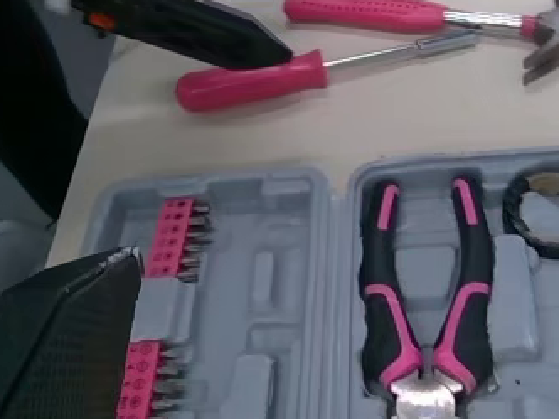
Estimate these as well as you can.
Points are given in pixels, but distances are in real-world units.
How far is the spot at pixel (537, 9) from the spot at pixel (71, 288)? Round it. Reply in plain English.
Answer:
They're about 16 inches apart.
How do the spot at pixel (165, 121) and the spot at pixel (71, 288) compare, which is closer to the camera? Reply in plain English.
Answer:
The spot at pixel (71, 288) is the nearer one.
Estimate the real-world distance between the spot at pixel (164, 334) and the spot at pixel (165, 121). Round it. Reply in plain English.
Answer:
My estimate is 6 inches.
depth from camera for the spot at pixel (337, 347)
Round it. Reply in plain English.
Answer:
The camera is 11 inches from the spot at pixel (337, 347).
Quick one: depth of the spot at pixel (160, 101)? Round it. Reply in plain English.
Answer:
17 inches, roughly.
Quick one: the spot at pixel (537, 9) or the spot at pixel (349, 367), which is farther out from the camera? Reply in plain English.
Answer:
Looks like the spot at pixel (537, 9).
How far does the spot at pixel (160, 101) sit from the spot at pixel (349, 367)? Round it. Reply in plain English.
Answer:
About 9 inches, straight-line.
